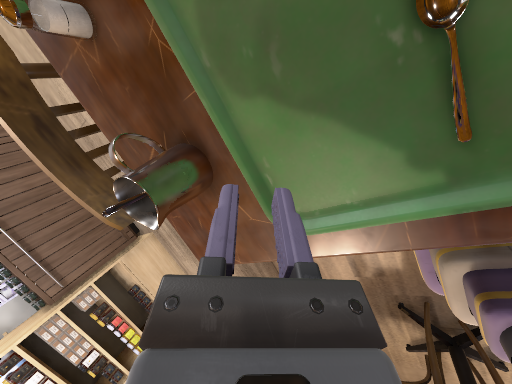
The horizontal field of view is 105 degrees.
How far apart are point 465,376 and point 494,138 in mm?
1545

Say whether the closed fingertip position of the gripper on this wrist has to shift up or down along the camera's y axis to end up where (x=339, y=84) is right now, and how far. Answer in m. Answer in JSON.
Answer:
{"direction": "up", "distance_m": 0.108}

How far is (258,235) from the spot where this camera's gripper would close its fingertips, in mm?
228

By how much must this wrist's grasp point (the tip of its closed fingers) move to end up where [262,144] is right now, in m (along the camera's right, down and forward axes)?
(0.009, -0.064, 0.125)

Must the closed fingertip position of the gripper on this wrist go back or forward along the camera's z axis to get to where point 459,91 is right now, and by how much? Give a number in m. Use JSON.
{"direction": "forward", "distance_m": 0.027}

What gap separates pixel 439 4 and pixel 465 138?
0.107 metres

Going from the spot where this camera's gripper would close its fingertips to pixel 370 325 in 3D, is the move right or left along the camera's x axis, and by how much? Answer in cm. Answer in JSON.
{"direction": "right", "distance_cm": 3.5}

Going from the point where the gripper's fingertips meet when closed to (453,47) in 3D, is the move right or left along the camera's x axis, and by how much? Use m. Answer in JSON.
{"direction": "right", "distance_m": 0.145}

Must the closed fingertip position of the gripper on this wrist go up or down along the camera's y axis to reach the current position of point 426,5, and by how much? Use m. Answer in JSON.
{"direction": "up", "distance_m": 0.140}

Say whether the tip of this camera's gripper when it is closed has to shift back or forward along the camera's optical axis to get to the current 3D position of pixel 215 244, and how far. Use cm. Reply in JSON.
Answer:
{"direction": "back", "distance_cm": 4.3}

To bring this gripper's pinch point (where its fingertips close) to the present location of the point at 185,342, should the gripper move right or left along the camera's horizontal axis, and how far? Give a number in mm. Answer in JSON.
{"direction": "left", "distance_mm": 18}

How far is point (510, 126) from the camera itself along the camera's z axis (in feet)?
0.529

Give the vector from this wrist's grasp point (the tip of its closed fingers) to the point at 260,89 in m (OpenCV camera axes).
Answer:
(0.005, -0.119, 0.093)

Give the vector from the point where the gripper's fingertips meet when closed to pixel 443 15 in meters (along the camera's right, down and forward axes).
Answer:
(0.138, -0.132, 0.013)

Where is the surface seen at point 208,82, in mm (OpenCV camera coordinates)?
(-57, -132, 237)

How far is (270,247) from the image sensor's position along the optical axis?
349 mm

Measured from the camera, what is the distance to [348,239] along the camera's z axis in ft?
0.913

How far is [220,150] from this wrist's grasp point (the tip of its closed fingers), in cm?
17.9

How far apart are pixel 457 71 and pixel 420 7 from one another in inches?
2.17

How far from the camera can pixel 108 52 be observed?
0.926 feet
